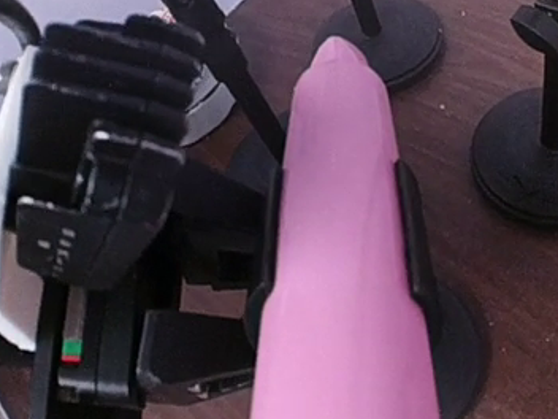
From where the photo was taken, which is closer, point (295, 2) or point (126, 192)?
point (126, 192)

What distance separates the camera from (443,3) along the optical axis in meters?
0.45

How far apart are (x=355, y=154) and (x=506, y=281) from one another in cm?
22.1

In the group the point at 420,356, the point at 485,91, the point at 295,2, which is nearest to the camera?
the point at 420,356

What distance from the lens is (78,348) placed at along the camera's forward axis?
12.7cm

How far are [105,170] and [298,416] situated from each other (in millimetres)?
46

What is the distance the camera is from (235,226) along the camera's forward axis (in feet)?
0.50

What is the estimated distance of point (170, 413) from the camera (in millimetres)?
345

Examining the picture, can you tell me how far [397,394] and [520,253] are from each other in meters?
0.27

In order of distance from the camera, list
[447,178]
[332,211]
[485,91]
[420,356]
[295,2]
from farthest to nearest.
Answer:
[295,2]
[485,91]
[447,178]
[332,211]
[420,356]

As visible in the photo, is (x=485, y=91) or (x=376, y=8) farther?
(x=376, y=8)

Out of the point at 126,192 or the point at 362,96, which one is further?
the point at 362,96

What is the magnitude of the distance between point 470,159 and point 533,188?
5.7 centimetres

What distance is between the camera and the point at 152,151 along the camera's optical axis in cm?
6.9

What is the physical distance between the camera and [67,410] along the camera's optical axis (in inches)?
4.85

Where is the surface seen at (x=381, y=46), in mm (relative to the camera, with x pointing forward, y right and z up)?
(418, 81, 132)

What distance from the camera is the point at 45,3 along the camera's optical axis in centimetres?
46.2

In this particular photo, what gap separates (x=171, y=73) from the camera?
0.250 ft

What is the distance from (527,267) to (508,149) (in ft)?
0.26

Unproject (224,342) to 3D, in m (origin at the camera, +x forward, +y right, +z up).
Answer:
(0.139, -0.015, -0.035)

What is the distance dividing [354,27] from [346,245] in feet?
1.24

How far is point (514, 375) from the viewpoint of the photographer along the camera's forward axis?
276mm

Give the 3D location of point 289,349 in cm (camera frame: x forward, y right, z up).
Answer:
(9.0, 0.2, -2.4)
